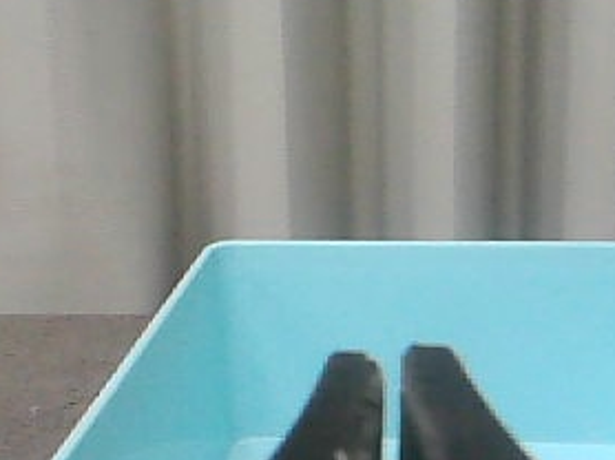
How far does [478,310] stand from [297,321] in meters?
0.09

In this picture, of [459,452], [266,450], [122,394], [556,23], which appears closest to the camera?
[459,452]

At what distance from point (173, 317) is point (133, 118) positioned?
280 mm

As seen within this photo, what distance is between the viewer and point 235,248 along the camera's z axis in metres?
0.53

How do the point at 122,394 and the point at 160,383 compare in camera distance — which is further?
the point at 160,383

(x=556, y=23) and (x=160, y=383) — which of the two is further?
(x=556, y=23)

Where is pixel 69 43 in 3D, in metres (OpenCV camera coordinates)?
(-0.147, -0.116, 0.684)

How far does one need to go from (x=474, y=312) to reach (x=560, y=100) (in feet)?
0.70

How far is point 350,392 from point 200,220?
0.65 meters

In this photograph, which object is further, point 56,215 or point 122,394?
point 56,215

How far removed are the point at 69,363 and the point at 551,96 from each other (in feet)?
1.11

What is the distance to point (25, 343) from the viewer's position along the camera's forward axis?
2.303 ft

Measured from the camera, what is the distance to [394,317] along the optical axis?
1.727 feet

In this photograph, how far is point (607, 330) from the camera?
513mm

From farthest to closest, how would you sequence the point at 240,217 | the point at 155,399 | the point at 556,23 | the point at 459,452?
1. the point at 240,217
2. the point at 556,23
3. the point at 155,399
4. the point at 459,452

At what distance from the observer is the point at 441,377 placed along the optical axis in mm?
104

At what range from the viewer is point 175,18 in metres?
0.70

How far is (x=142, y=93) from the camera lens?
70.4 centimetres

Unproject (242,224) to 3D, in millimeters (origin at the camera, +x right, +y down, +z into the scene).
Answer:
(-43, -4, 720)

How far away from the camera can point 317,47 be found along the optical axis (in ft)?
2.25

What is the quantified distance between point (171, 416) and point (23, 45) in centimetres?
33.6

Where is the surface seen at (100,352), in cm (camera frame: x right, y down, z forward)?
(-12.5, 7.4, 68.1)

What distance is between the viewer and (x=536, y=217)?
71.3cm
